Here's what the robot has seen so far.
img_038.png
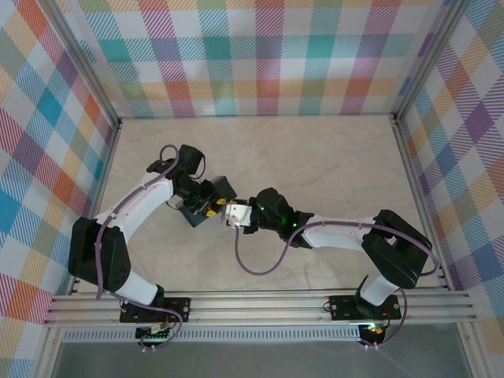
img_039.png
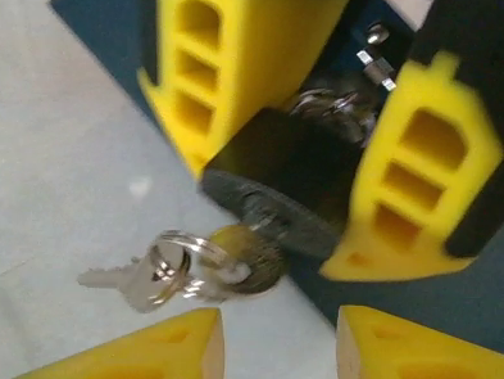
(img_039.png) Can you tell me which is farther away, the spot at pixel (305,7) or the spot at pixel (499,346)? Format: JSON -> {"value": "spot at pixel (499,346)"}
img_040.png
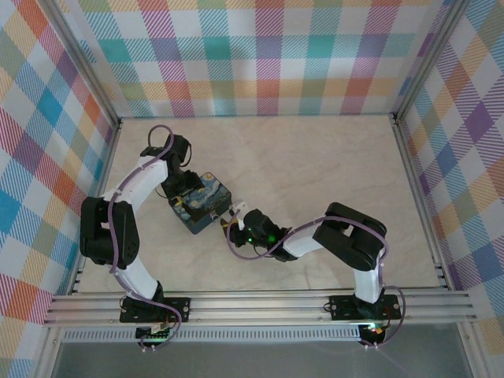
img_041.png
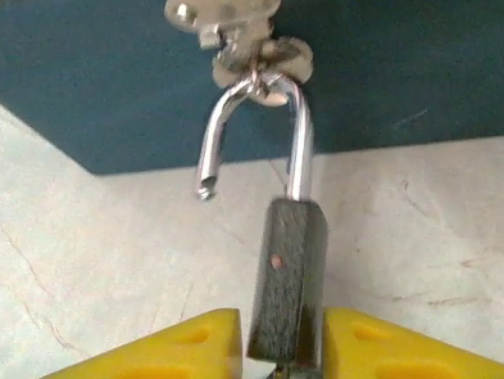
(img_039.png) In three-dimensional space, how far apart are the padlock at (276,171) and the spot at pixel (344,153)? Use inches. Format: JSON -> {"value_in": 0.6}
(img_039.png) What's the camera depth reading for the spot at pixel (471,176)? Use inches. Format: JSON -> {"value_in": 3.2}
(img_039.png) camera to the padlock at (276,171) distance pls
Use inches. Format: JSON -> {"value_in": 4.1}
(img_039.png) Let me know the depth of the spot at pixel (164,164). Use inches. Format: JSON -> {"value_in": 10.2}
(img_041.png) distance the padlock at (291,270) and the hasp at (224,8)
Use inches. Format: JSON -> {"value_in": 2.0}
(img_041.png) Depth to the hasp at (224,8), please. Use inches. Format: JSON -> {"value_in": 3.6}
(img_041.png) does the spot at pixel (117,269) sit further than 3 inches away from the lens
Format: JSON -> {"value": true}
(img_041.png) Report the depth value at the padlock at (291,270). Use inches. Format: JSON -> {"value_in": 3.6}
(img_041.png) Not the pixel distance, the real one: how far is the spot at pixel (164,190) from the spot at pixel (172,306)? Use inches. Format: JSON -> {"value_in": 1.5}
